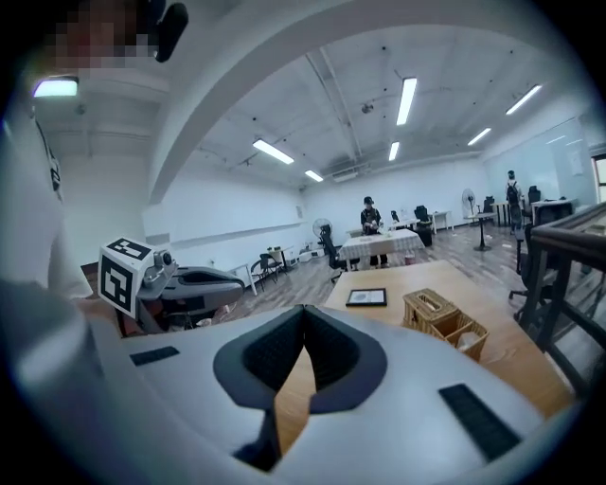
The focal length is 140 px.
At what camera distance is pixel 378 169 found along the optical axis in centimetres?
517.2

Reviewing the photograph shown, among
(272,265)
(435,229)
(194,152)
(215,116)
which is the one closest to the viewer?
(215,116)

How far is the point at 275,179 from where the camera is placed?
5.417 metres

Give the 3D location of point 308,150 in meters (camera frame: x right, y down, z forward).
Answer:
(0.112, -2.800, 4.076)

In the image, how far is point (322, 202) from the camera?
268.90 inches

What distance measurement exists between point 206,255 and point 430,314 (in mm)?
3701

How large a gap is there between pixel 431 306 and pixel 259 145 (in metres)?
3.232

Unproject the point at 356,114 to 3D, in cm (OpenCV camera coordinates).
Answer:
(132.2, -319.0, 284.1)

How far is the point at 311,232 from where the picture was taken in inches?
283.76

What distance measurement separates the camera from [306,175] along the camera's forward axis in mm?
6024

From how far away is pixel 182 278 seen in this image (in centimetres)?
16.4

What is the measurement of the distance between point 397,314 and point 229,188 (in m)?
4.377

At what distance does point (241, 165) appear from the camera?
3.750 meters

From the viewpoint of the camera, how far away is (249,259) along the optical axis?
4.013 m

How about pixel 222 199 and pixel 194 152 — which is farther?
pixel 222 199

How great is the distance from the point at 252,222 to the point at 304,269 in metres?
2.284

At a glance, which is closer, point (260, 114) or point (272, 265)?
point (260, 114)

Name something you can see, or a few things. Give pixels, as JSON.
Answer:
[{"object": "basket", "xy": [441, 316]}]
